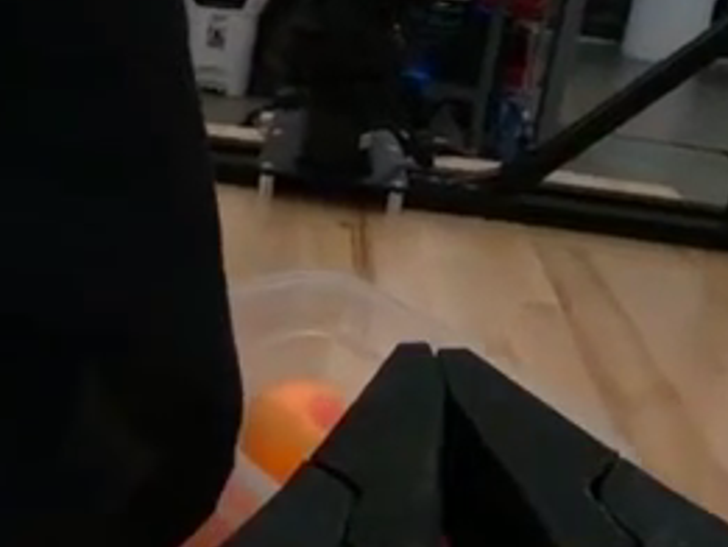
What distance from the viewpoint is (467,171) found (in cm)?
81.3

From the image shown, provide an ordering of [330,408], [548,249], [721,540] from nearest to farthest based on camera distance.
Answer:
[721,540] < [330,408] < [548,249]

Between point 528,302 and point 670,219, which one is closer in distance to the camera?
point 528,302

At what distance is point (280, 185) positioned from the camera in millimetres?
773

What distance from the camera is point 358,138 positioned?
76.1 cm

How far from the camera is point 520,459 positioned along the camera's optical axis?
0.252ft

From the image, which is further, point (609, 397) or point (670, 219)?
point (670, 219)

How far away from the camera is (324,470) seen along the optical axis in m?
0.074

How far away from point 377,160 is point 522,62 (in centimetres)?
297.1

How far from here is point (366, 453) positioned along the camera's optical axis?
0.077m

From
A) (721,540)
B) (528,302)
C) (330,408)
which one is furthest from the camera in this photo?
(528,302)

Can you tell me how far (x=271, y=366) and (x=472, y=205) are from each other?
1.414 feet

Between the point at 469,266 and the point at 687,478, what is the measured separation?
0.260 m

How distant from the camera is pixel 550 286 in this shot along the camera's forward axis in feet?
2.174

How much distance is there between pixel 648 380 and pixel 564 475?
1.642 feet

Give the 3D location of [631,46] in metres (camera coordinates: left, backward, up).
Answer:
(-1.505, -5.038, 1.279)

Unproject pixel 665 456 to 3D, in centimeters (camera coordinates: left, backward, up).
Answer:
(-15.5, -46.8, -9.4)

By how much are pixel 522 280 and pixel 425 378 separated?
581 mm

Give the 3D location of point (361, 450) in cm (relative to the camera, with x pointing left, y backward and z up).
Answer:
(0.0, -7.8, -1.5)

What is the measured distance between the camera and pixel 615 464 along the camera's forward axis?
3.00 inches

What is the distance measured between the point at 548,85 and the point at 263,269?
3032 mm

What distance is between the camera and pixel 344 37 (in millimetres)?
708
